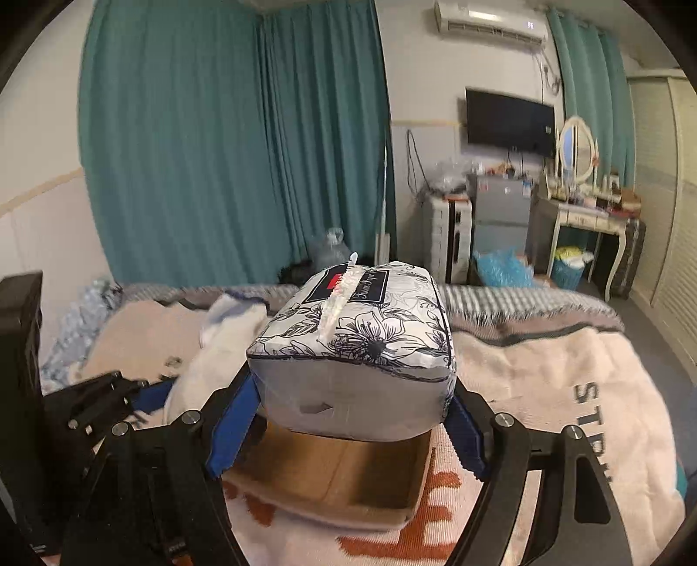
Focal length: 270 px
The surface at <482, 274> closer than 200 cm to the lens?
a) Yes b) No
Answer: a
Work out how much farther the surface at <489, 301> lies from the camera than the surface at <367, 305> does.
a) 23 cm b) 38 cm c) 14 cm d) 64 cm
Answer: b
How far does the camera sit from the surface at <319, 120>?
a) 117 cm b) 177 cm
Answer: b
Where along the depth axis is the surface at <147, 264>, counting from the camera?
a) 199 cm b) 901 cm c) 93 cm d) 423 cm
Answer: c
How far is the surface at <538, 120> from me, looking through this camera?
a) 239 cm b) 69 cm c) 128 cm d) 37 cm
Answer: c
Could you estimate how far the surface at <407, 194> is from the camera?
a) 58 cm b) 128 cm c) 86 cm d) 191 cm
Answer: d
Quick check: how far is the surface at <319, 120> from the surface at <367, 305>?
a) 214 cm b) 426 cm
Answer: a
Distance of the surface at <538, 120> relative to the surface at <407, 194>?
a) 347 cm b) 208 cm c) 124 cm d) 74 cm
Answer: c
